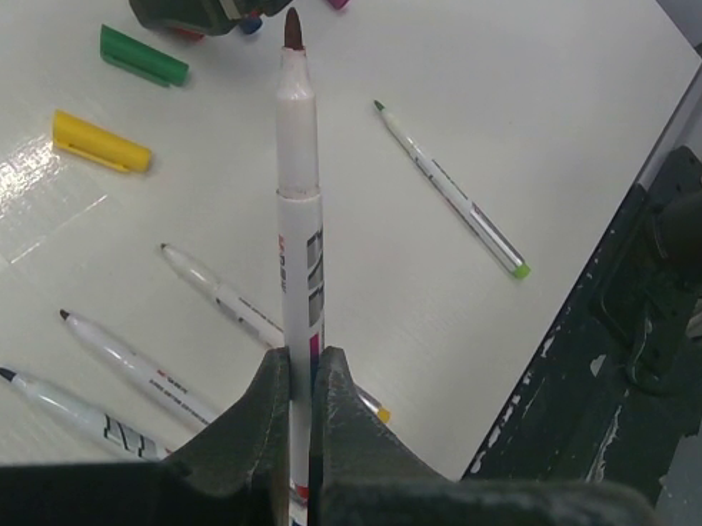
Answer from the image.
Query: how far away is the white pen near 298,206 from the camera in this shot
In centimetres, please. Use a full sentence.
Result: Seen from the camera, the white pen near 298,206 lies at a depth of 11.8 cm.
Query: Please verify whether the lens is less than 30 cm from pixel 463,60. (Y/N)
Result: N
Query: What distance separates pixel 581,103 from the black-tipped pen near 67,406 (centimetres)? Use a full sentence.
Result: The distance of pixel 581,103 from the black-tipped pen near 67,406 is about 39.8 cm.
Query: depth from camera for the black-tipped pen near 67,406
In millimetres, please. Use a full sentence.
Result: The camera is separated from the black-tipped pen near 67,406 by 205 mm.
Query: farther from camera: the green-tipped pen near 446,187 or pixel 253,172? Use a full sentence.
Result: Between the green-tipped pen near 446,187 and pixel 253,172, the more distant from the lens is the green-tipped pen near 446,187.
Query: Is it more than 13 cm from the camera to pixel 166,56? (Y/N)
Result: Y
